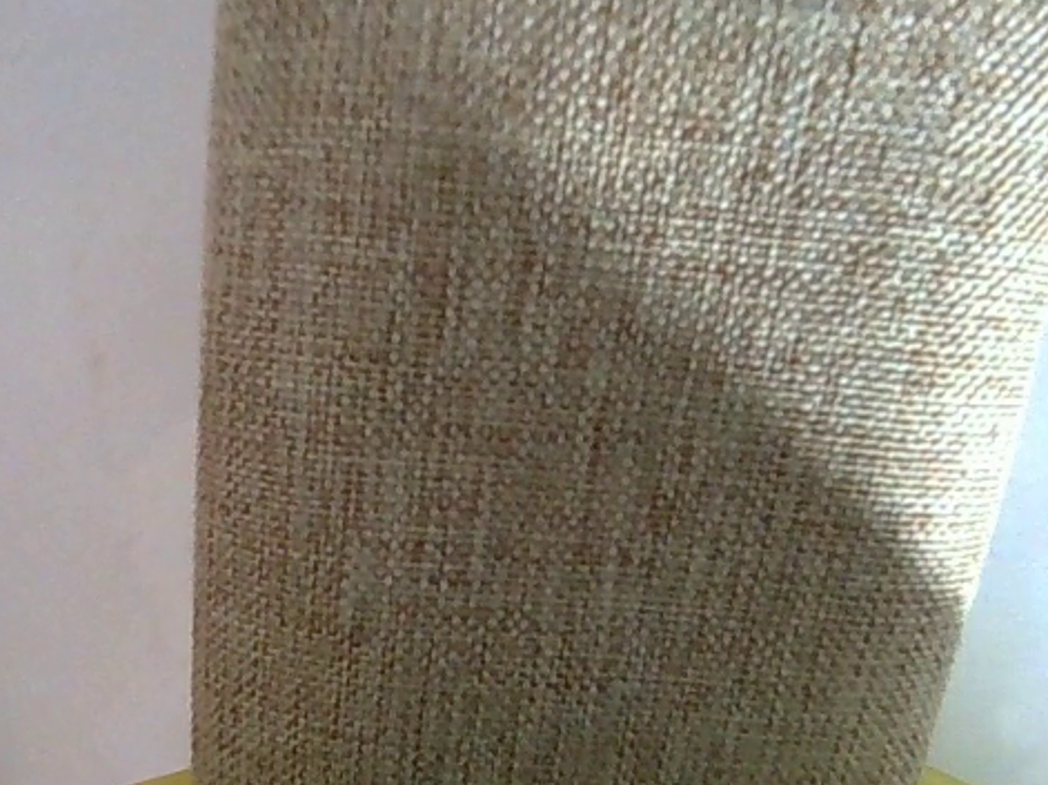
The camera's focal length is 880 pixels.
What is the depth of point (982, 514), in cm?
6.3
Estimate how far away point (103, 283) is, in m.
0.106
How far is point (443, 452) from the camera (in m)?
0.060
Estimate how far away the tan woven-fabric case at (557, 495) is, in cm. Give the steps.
True size: about 5.8 cm
Opposite edges: (199, 495), (997, 495)
Apparent size = 997 - 199 = 798 px
Distance from the camera = focal length * true size / apparent size = 880 * 5.8 / 798 = 6.4 cm
